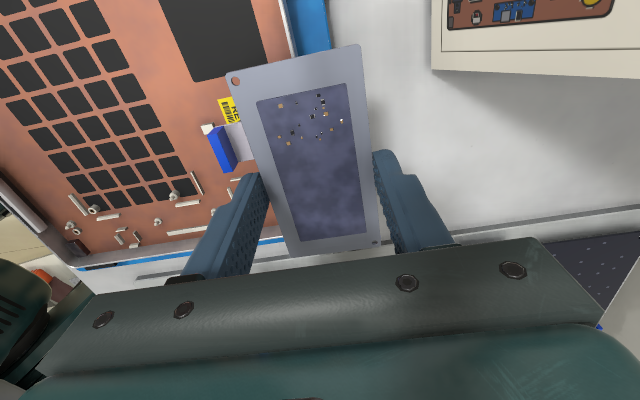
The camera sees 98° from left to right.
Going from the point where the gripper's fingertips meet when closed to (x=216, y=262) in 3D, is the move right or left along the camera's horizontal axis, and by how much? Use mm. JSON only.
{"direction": "left", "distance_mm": 34}

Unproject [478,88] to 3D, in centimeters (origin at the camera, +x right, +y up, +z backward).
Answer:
(10.4, 7.3, -18.3)

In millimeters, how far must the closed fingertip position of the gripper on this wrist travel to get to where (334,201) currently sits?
17

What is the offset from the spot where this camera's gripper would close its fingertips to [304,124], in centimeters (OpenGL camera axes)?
(-0.6, 2.4, 1.9)

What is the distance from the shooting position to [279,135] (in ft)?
0.447

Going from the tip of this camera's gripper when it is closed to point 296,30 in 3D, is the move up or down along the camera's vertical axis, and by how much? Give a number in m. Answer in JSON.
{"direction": "up", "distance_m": 0.083}

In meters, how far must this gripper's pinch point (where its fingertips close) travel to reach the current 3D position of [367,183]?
0.027

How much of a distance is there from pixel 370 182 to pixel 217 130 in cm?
8.2

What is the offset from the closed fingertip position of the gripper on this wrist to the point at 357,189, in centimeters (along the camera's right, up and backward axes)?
(2.2, -0.6, -0.1)

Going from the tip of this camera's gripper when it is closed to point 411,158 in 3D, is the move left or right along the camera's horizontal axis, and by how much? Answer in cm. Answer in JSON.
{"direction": "right", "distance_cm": 7.0}

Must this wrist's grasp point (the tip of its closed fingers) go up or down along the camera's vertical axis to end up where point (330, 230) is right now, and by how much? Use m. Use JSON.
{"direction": "down", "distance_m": 0.031}

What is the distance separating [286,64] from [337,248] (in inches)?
4.37

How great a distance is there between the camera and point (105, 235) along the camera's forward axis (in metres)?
0.242

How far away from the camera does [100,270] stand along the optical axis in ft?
0.934

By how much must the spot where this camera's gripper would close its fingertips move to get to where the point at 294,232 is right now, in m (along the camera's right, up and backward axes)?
(-0.015, -0.032, -0.020)

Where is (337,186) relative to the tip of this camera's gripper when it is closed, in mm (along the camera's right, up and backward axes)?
(11, -5, 0)

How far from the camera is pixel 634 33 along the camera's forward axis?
0.095 metres

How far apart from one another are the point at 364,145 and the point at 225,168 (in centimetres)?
7.0

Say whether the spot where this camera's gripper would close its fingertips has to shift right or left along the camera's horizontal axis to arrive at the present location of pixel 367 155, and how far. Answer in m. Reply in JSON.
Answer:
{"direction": "right", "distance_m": 0.025}

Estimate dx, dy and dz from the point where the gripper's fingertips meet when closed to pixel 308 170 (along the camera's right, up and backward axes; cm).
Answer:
(-0.5, 0.3, 0.5)
